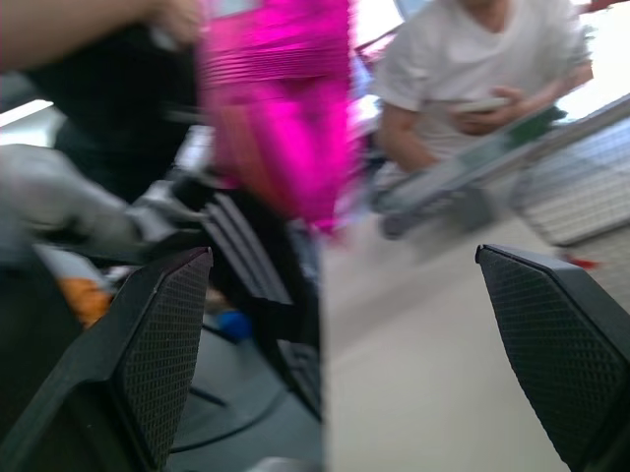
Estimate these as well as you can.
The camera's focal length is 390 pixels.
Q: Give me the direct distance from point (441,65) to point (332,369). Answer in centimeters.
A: 74 cm
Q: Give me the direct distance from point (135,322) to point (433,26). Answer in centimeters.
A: 96 cm
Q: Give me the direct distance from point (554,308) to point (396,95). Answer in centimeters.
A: 89 cm
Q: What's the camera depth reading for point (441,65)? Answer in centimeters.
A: 86 cm
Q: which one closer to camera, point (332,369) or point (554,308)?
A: point (554,308)
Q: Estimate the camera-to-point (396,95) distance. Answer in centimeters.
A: 88 cm
